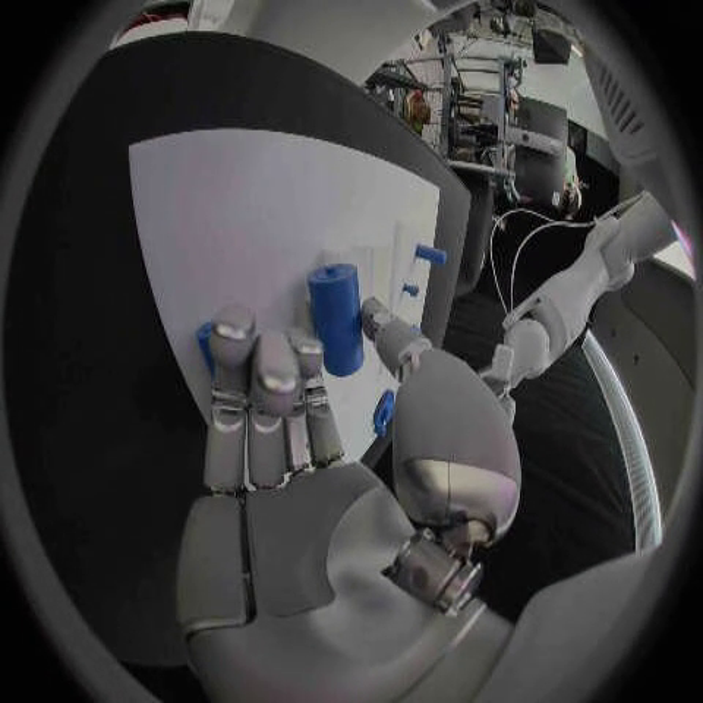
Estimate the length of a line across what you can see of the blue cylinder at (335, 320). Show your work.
True size ≈ 3.2 cm
Endpoints: (314, 323), (359, 317)
Size in pixels = √((359 - 314)² + (323 - 317)²) = 45 px
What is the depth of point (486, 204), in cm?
98.2
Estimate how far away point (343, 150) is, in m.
0.12
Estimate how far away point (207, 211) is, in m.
0.07
